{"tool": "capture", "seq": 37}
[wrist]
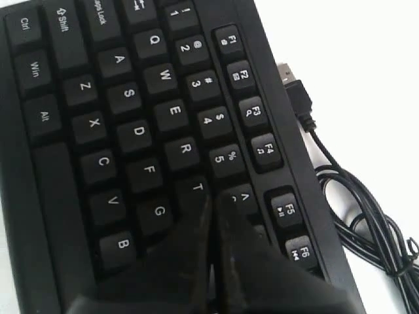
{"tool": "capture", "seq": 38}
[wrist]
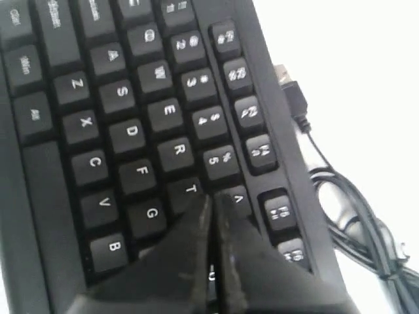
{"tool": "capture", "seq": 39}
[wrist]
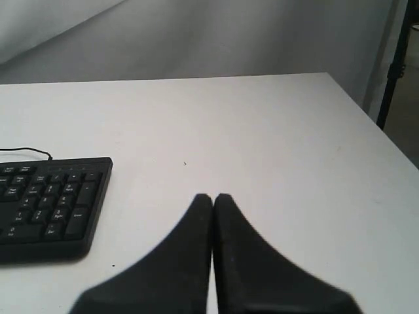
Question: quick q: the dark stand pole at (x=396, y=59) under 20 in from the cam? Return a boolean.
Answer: False

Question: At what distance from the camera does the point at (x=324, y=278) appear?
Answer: ~11.4 in.

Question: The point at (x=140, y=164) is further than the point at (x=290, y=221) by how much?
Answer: ~3.4 in.

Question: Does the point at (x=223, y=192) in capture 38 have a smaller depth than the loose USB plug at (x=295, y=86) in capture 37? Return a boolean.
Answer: True

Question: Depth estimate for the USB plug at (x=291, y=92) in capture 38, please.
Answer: ~6.7 in.

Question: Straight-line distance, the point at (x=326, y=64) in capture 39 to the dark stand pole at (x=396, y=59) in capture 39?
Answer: ~7.5 in.

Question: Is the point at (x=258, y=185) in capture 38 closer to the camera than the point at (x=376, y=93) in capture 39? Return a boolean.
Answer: True

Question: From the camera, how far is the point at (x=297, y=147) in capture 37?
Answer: ~6.0 in.

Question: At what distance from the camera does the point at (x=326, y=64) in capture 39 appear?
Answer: ~35.2 in.

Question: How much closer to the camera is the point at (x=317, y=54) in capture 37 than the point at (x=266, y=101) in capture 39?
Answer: 15.6 in.

